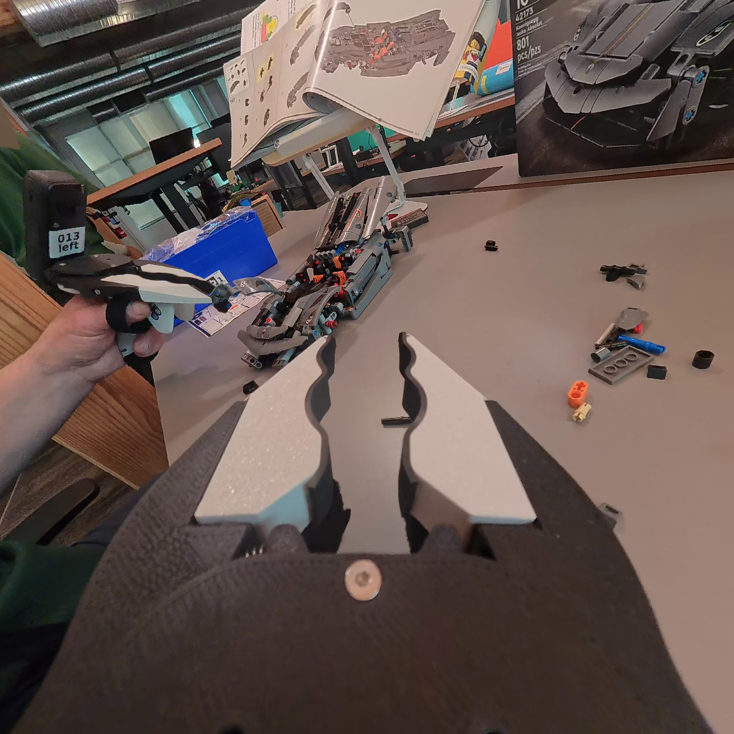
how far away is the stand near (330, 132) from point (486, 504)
594 mm
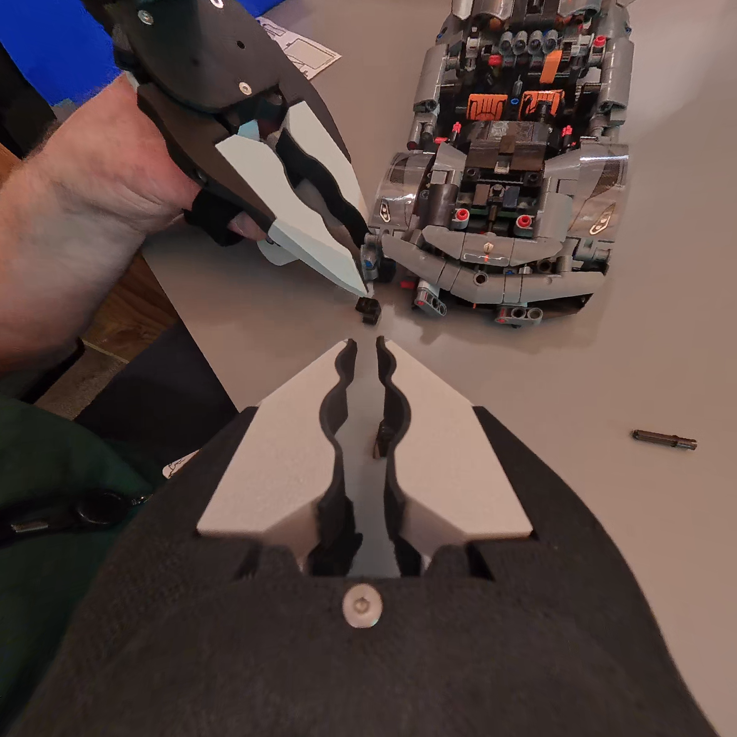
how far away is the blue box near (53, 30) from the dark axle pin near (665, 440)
527 mm
